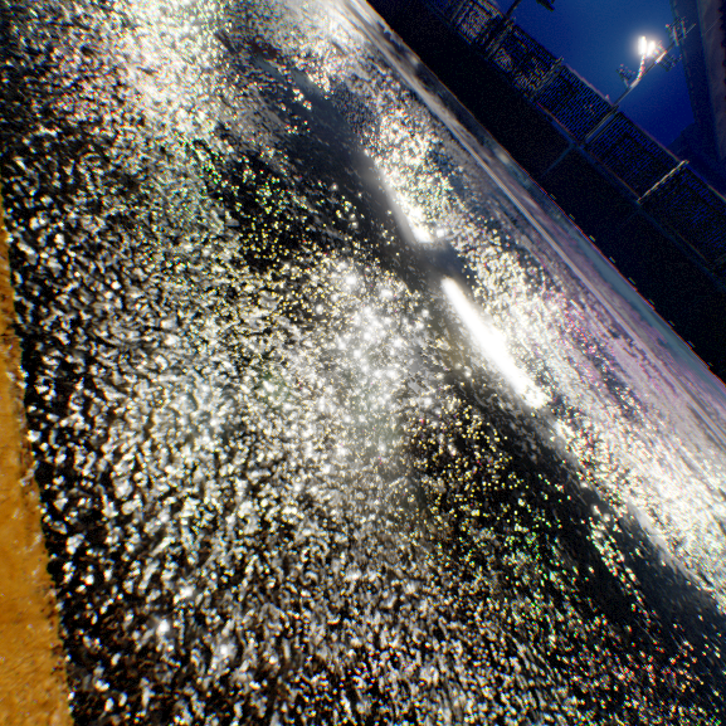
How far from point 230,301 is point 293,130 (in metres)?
1.40

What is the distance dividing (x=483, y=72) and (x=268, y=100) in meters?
15.2

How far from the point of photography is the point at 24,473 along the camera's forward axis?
1.73ft

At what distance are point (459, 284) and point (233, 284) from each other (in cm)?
135

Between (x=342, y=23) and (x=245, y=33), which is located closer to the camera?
(x=245, y=33)

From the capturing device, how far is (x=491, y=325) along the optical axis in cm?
197

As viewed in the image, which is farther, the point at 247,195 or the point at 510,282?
the point at 510,282

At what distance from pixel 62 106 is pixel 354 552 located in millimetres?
1266

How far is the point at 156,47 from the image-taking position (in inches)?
62.5

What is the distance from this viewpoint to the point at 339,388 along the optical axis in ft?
3.29

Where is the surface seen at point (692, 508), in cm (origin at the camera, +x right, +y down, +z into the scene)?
(179, 79, 214)

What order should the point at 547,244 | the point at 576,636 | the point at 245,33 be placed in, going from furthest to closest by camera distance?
the point at 547,244 > the point at 245,33 > the point at 576,636

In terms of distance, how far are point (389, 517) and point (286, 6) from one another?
5.04m

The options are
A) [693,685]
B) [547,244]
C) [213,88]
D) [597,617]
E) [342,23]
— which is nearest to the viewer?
[597,617]

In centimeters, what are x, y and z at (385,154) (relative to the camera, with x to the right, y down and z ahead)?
(16, -144, 281)

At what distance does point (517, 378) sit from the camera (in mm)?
1760

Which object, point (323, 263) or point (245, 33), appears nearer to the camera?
point (323, 263)

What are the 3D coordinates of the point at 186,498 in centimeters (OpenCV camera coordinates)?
(-27, 21, 63)

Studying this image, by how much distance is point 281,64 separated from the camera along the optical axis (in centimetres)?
256

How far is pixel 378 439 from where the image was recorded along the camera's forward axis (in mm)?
971

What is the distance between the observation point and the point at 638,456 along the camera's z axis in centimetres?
213

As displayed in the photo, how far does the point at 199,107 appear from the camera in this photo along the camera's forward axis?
4.89 feet

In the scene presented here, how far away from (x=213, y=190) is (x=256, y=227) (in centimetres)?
16
